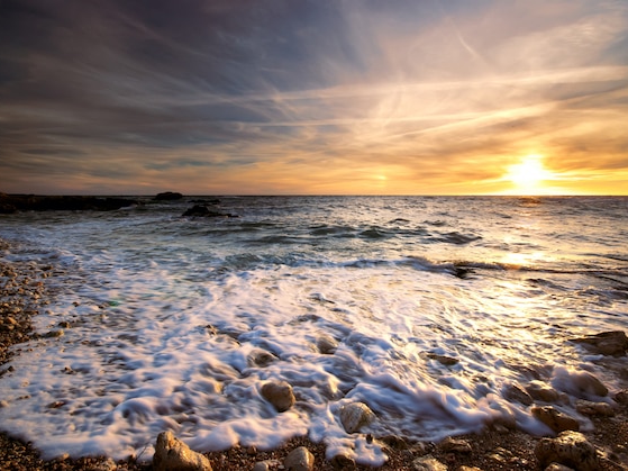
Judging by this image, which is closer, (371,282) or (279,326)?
(279,326)

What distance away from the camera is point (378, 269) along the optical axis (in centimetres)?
884

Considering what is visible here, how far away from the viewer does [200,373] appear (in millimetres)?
3452

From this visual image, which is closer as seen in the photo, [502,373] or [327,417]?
[327,417]

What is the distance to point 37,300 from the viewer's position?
18.3 feet

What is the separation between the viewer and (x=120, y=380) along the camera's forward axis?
3282 mm

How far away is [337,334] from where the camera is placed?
4548 mm

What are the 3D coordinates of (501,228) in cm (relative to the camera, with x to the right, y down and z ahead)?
(1169, -40, 1974)

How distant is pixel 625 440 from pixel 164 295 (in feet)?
21.3

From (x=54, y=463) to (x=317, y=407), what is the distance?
6.22ft

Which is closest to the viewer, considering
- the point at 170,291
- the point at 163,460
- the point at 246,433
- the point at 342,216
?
the point at 163,460

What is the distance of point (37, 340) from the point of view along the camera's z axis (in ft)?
13.5

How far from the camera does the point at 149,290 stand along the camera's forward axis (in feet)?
21.1

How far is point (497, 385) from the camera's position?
10.9 ft

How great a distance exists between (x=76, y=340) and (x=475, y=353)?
5003 mm

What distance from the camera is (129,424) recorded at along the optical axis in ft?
8.63

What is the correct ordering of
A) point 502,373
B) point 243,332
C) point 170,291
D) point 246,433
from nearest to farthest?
1. point 246,433
2. point 502,373
3. point 243,332
4. point 170,291

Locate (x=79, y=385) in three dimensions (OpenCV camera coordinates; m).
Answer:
(-2.23, 1.43, 3.18)

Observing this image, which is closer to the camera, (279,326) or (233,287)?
(279,326)

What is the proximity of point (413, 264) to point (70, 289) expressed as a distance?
26.7 feet

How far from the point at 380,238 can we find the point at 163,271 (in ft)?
31.4

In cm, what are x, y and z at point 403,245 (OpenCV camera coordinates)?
(361, 42, 1286)

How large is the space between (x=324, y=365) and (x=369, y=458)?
1360mm
